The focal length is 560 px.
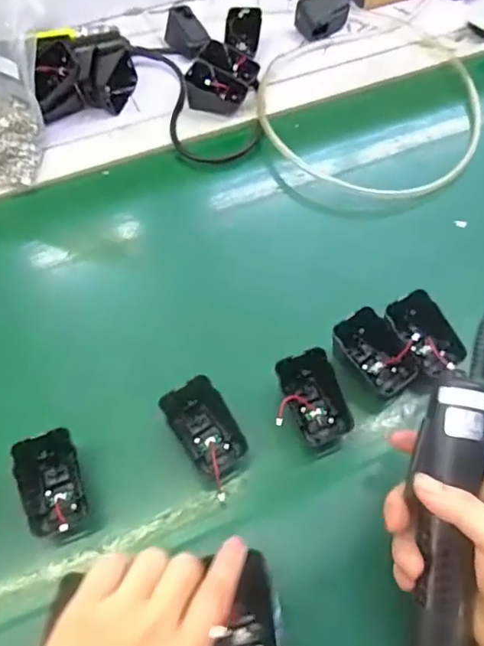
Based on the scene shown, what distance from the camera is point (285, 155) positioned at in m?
0.600

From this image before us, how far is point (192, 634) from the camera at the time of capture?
29.5 cm

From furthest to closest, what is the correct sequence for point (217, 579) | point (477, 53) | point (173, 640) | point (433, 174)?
1. point (477, 53)
2. point (433, 174)
3. point (217, 579)
4. point (173, 640)

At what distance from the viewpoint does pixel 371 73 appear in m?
0.680

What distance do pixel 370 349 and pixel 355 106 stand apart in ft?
1.117

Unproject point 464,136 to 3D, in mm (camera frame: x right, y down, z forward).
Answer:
(247, -206, 613)

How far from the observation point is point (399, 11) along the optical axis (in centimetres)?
73.7

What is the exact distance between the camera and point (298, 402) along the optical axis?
43.6 centimetres

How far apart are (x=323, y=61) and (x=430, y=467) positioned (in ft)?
1.776

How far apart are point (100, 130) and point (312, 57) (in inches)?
10.99

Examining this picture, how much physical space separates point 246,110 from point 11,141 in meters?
0.256

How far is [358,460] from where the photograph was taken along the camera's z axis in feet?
1.396

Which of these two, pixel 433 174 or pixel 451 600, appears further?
pixel 433 174

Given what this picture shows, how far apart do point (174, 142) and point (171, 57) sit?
0.550 feet

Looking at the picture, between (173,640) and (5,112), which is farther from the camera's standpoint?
(5,112)

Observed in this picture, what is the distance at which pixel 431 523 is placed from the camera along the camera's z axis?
1.102 ft

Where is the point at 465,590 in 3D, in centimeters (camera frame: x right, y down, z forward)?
(13.1, 15.7, 32.5)

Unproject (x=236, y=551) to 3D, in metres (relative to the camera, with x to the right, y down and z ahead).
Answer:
(-0.003, 0.142, 0.347)

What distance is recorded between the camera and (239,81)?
0.638 metres

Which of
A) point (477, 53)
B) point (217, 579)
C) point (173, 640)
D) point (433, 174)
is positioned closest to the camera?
point (173, 640)

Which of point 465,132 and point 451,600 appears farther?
point 465,132

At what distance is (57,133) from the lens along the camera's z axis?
2.024ft

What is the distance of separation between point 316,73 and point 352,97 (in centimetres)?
5.5
